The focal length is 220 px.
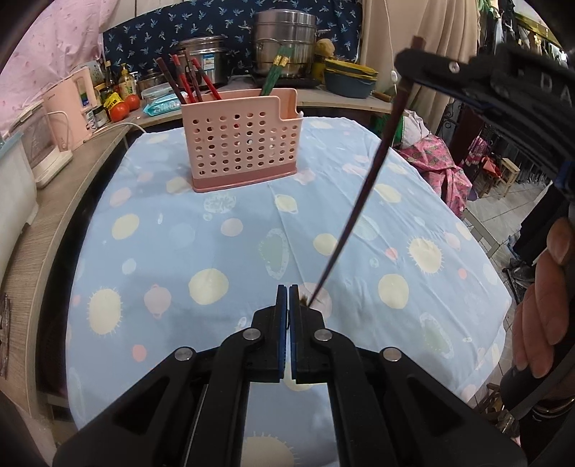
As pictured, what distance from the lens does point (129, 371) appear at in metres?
0.154

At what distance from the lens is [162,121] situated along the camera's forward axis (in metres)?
0.561

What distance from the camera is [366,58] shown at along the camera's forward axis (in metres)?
0.904

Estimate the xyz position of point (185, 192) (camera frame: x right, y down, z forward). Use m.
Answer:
(-0.169, -0.067, 0.333)

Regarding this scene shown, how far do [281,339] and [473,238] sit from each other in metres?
0.442

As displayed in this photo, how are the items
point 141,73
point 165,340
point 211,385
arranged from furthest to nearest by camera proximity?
point 141,73 → point 165,340 → point 211,385

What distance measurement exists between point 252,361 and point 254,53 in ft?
3.396

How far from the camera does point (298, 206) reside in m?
0.330

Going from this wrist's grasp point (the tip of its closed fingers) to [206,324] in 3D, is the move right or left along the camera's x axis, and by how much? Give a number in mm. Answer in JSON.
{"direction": "left", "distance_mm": 86}

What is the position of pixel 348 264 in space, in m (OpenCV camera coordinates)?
(0.075, 0.039, 0.271)

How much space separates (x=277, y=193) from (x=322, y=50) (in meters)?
0.927

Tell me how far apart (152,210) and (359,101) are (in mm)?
862

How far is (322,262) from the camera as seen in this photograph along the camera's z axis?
0.269 meters

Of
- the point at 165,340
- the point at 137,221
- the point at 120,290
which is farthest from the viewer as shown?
the point at 137,221

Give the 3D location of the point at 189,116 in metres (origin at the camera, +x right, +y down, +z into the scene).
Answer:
(-0.131, -0.156, 0.244)

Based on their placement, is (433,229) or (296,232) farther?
(433,229)

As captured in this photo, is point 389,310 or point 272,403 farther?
point 389,310

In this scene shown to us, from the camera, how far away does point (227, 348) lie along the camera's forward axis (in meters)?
0.069

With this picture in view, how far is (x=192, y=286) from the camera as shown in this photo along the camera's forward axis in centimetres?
23.3

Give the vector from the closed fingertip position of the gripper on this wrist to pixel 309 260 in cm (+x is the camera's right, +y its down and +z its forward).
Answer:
(2.7, -0.2, 14.0)

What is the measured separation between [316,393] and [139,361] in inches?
7.27

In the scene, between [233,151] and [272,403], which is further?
[233,151]

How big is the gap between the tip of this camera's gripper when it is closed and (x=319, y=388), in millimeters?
125

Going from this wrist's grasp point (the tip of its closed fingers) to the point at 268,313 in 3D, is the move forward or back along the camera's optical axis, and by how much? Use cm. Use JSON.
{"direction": "back", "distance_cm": 3.3}

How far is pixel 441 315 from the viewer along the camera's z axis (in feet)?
0.737

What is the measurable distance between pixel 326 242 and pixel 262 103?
21.2 cm

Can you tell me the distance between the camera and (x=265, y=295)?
0.236 m
